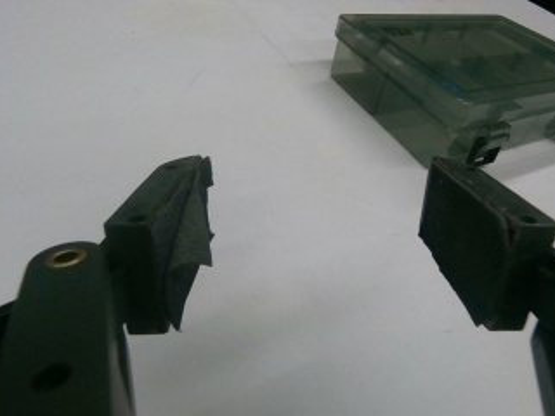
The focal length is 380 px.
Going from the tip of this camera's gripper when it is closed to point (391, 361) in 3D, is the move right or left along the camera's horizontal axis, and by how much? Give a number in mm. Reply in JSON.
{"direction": "right", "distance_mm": 36}

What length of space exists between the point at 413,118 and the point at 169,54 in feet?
0.623

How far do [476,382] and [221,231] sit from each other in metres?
0.128

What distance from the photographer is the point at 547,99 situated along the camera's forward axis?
24.3 cm

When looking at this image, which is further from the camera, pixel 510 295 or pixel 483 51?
pixel 483 51

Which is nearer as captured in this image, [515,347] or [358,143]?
[515,347]

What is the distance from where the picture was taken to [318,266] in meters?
0.176

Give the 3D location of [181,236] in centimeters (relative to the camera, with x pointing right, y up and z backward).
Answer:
(-2.3, -0.7, -9.3)

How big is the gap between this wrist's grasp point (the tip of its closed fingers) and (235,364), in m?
0.076

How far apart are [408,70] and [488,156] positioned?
0.079 m

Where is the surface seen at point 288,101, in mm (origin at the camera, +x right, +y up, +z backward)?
(9, 78, -274)

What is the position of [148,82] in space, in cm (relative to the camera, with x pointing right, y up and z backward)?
(-8.8, 8.6, -26.3)

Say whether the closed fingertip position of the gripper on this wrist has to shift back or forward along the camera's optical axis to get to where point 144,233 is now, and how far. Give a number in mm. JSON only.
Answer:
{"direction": "back", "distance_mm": 31}

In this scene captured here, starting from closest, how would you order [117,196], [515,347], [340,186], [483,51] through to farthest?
[515,347], [117,196], [340,186], [483,51]

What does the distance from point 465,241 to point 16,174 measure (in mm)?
200

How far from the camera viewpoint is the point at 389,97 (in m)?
0.254

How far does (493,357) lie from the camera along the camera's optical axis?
0.513ft

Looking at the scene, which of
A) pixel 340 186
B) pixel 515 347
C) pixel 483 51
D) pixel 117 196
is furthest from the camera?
pixel 483 51

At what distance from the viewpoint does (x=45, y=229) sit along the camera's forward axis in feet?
0.552

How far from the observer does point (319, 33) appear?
370mm

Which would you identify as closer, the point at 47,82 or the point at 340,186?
the point at 340,186

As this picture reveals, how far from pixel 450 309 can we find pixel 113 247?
152 millimetres

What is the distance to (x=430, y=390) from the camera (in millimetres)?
143

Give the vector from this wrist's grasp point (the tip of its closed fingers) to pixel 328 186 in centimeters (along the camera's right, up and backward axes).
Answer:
(1.9, 0.8, -10.9)

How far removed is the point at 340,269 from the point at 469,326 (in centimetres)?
6.3

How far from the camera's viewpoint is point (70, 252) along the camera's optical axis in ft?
0.248

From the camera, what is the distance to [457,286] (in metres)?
0.094
